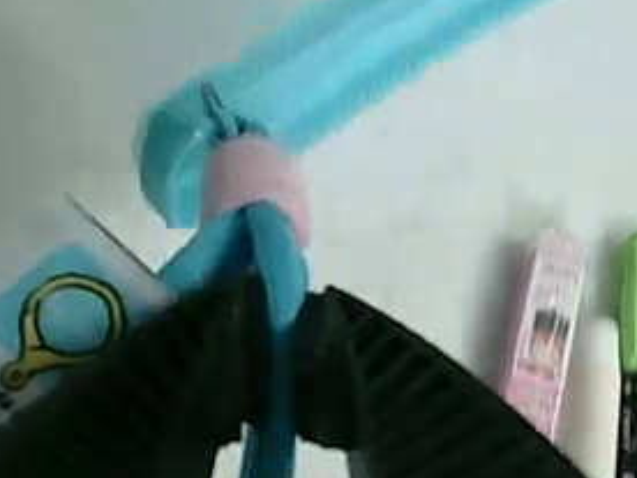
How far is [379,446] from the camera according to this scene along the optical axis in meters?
0.105

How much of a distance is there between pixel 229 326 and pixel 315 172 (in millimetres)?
190

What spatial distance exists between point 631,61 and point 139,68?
0.511 feet

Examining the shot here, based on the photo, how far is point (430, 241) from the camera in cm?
30.9

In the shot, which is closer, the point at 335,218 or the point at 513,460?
the point at 513,460

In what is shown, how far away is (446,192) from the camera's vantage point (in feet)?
1.028

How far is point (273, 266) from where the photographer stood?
0.457ft

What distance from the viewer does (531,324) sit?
29.8 centimetres

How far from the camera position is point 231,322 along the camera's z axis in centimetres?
12.4

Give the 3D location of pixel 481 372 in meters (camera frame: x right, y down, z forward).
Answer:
(0.047, 0.039, 0.303)

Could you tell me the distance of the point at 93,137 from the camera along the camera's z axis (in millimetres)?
305

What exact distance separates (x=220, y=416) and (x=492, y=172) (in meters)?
0.211

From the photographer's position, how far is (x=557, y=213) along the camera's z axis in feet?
1.034

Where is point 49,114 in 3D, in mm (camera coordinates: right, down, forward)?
(-79, -37, 305)

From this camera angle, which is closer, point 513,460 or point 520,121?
point 513,460
